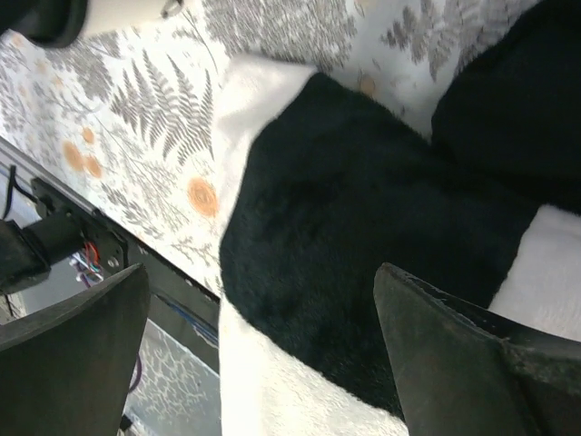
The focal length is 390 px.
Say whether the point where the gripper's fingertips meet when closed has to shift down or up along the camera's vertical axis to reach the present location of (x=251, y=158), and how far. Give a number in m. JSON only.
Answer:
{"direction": "up", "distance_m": 0.055}

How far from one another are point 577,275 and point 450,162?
75 millimetres

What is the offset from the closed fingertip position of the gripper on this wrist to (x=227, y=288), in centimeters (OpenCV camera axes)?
(-2.5, 2.0, 7.3)

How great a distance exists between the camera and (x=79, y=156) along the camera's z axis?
0.463m

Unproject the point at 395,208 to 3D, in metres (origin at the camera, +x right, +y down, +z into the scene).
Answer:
(0.045, -0.004, 0.175)

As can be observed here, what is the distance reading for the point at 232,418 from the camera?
0.725 feet

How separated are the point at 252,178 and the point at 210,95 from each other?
13.5cm

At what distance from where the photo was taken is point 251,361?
0.644 feet

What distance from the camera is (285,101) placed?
0.243 metres

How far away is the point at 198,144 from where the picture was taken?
1.152ft

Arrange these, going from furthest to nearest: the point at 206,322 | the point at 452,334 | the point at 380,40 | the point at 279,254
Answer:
the point at 206,322
the point at 380,40
the point at 279,254
the point at 452,334

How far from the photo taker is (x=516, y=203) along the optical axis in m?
0.169

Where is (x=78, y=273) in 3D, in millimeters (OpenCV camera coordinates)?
(-336, 88, 595)

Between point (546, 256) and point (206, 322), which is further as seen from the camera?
point (206, 322)

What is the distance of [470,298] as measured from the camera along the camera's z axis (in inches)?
5.65

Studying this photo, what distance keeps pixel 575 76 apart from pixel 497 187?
4.8cm

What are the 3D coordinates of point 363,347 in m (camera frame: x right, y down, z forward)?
(0.029, 0.053, 0.161)

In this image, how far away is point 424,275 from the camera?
0.507 ft

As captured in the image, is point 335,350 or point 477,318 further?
point 335,350

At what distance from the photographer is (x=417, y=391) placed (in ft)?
0.360

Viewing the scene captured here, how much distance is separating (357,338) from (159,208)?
317 mm

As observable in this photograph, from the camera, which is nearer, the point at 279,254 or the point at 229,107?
the point at 279,254

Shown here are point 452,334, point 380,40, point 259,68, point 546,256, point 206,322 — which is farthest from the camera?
point 206,322

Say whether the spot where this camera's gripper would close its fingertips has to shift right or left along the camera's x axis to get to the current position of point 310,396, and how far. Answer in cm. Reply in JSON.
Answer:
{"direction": "right", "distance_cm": 2.0}

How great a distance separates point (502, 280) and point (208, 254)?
314 mm

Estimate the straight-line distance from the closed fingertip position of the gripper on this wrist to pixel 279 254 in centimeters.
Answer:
4.1

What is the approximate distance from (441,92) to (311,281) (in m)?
0.140
